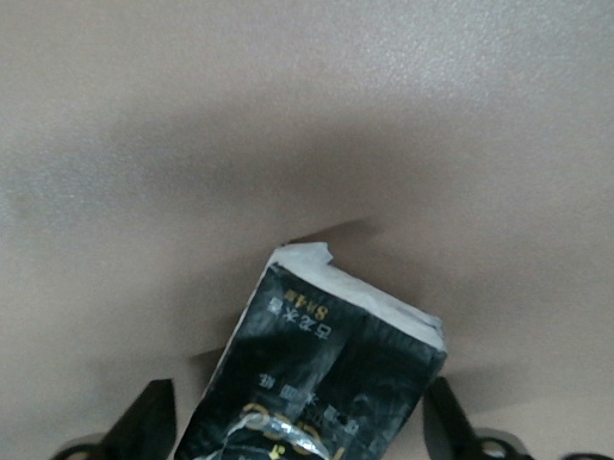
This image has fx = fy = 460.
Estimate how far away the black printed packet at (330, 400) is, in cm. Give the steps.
Actual size ≈ 5.4 cm
Endpoints: (226, 348), (396, 433)
Size in pixels = √((396 - 226)² + (433 - 348)²) = 190 px
Distance = focal length × actual size / size in pixels = 460 × 5.4 / 190 = 13.1 cm
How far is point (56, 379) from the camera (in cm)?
16.0
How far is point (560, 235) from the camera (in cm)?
13.8
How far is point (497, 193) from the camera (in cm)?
13.6
